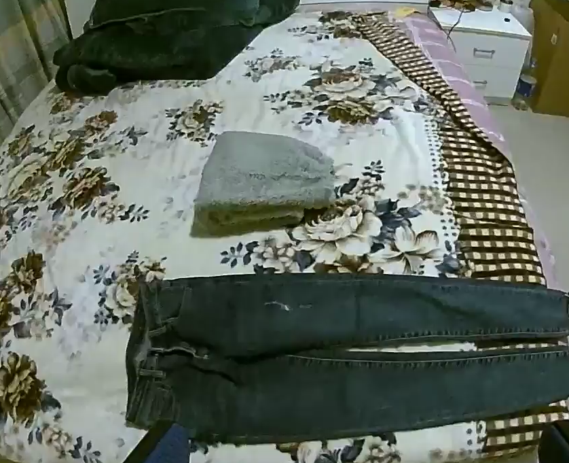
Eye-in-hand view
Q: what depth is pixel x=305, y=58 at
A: 139.6 cm
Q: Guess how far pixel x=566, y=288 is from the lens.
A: 127.9 cm
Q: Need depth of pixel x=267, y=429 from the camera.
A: 66.1 cm
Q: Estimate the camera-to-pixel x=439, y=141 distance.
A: 101.4 cm
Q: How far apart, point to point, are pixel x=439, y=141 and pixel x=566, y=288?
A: 80.6 cm
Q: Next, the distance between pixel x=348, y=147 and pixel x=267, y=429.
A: 68.9 cm
